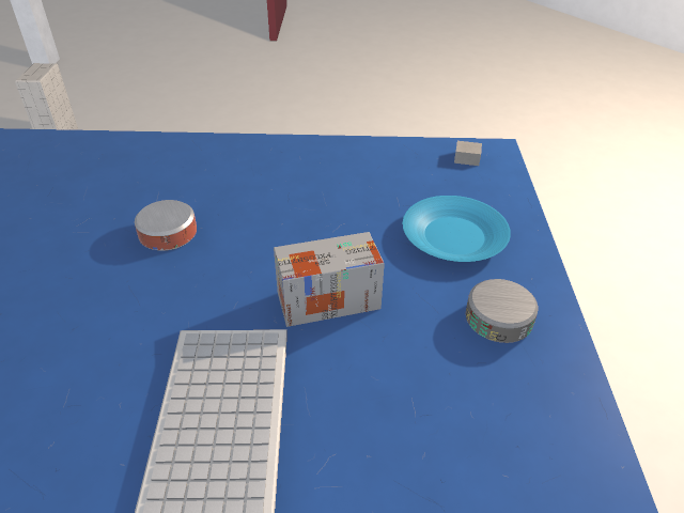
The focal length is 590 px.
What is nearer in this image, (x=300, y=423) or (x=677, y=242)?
(x=300, y=423)

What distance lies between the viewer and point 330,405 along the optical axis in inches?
25.87

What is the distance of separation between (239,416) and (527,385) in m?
0.33

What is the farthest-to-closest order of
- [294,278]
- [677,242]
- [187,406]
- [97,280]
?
1. [677,242]
2. [97,280]
3. [294,278]
4. [187,406]

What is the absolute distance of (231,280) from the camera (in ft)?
2.65

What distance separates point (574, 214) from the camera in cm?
196.4

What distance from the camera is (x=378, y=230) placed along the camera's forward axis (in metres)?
0.89

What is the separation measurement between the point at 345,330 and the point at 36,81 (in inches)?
73.04

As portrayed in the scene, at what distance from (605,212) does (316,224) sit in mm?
1416

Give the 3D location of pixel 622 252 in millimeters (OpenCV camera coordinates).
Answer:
(863, -12, 1817)

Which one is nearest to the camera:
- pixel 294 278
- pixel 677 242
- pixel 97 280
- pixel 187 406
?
pixel 187 406

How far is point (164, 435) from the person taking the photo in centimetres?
60.8

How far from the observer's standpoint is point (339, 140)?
1093 millimetres

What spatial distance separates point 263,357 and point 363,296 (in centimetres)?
14.8

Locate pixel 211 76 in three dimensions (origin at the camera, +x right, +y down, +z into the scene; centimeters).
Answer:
(-60.9, -83.8, 274.7)

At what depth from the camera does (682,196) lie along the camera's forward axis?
80.61 inches

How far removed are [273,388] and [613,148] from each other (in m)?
2.07

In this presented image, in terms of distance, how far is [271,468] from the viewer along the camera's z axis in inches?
23.02

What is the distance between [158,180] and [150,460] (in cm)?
53.2

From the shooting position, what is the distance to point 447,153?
1.06 metres

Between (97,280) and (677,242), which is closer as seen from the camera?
(97,280)

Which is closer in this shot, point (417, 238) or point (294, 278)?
point (294, 278)

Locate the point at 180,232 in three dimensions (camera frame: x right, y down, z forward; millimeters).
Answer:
(-231, -34, 841)
